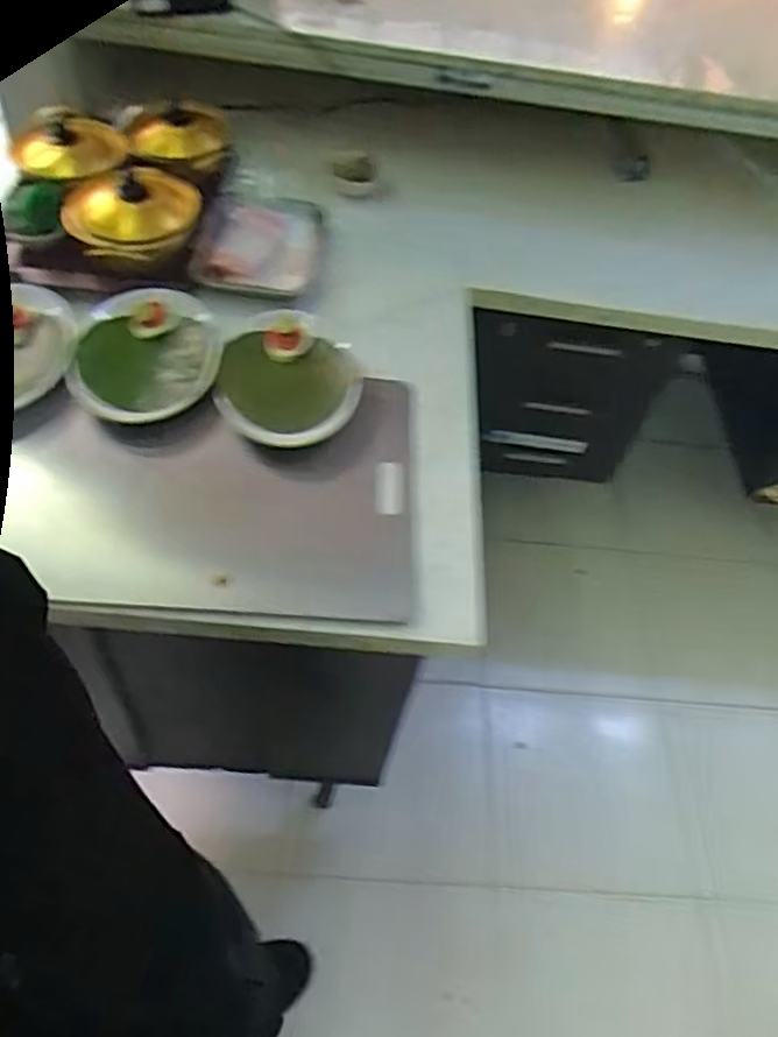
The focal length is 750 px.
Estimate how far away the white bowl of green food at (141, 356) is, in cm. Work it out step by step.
Opposite edges: (73, 357), (221, 357)
Physical size ≈ 20.3 cm
Apparent size = 221 − 73 = 148 px
Depth = focal length × physical size / apparent size = 750 × 20.3 / 148 = 102.9 cm
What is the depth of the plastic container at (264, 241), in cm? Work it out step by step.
Opposite edges: (194, 249), (323, 248)
Physical size ≈ 20.9 cm
Apparent size = √((323 − 194)² + (249 − 248)²) = 129 px
Depth = focal length × physical size / apparent size = 750 × 20.9 / 129 = 121.5 cm
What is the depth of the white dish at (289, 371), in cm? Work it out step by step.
Opposite edges: (215, 381), (363, 381)
Physical size ≈ 20.8 cm
Apparent size = 363 − 215 = 148 px
Depth = focal length × physical size / apparent size = 750 × 20.8 / 148 = 105.4 cm
